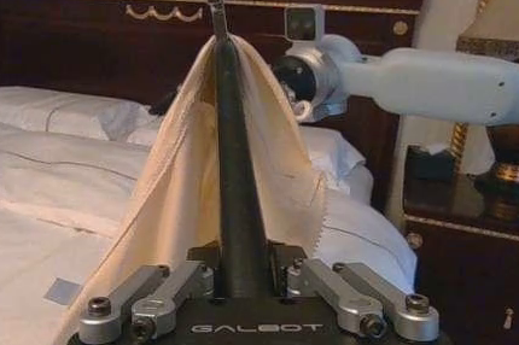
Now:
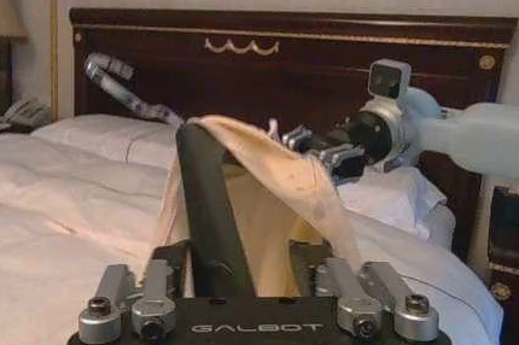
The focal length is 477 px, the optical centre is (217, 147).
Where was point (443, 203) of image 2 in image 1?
[362, 163]
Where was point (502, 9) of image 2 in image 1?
out of view
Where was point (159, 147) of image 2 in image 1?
[82, 117]
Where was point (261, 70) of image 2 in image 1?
[185, 37]
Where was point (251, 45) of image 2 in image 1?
[174, 11]
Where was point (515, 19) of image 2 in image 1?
out of view
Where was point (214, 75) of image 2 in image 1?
[136, 43]
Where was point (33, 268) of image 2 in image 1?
out of view
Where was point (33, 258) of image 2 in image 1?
out of view
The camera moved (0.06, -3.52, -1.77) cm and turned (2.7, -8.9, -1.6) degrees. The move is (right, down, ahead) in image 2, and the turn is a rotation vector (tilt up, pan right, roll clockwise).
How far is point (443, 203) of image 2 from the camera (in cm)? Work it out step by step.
Same point in image 1: (362, 163)
Lens distortion: small
Without the rotation = (362, 163) rotated by (-2.7, 8.9, 1.6) degrees = (447, 193)
Disparity in y = 193 − 203 = -10 px
Pixels from centre = 193 − 147 = 46 px
Depth = (focal length × move down − pixels from centre × move ahead) ÷ disparity = (477 × (-3.52) − 46 × (-1.77)) ÷ (-10) = (-1679.04 − (-81.42)) ÷ (-10) = -1597.62 ÷ (-10) = 159.8 cm
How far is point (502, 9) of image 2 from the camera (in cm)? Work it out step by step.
Same point in image 1: out of view, so can't triangulate
Estimated depth ≈ 156.4 cm
